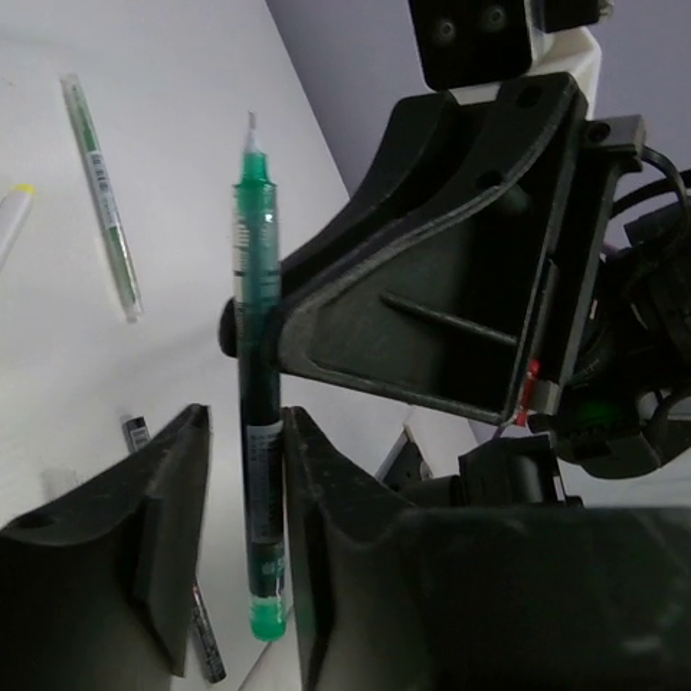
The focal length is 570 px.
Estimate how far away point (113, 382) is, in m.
0.30
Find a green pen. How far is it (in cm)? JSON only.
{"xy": [111, 229], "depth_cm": 32.5}
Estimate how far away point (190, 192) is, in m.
0.41
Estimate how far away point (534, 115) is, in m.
0.15
